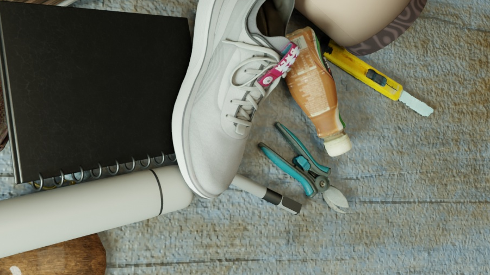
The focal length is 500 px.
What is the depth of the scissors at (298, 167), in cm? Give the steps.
Edge pixels: (264, 143), (335, 210)
Real size parallel to the image plane ≈ 12.5 cm
Size in the image = √((335 − 264)² + (210 − 143)²) = 98 px
Distance = focal length × real size / size in the image = 500 × 12.5 / 98 = 63.8 cm
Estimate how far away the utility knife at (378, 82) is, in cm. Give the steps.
Edge pixels: (326, 49), (430, 114)
Real size parallel to the image plane ≈ 17.4 cm
Size in the image = √((430 − 326)² + (114 − 49)²) = 123 px
Distance = focal length × real size / size in the image = 500 × 17.4 / 123 = 70.7 cm
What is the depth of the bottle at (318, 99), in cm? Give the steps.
Edge pixels: (290, 33), (340, 155)
Real size parallel to the image plane ≈ 16.9 cm
Size in the image = √((340 − 290)² + (155 − 33)²) = 132 px
Distance = focal length × real size / size in the image = 500 × 16.9 / 132 = 64.0 cm
